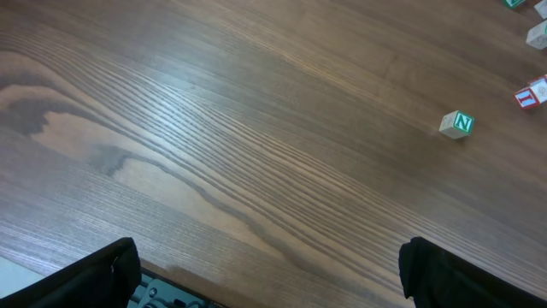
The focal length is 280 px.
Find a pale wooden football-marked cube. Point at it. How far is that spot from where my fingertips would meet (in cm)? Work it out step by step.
Where the fingertips would meet: pixel (271, 253), depth ≈ 9.5 cm
Pale wooden football-marked cube: pixel (456, 124), depth ≈ 40.9 cm
Ahead = object depth − fingertip depth = 40.9 − 9.5 = 31.4 cm
Right of the fingertips ≈ 27.2 cm
Down from the fingertips ≈ -7.9 cm
Distance = √(ahead² + right² + down²) = √(31.4² + 27.2² + (-7.9)²) = 42.3 cm
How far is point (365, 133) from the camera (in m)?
0.425
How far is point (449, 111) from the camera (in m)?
0.446
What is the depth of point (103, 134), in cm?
38.8
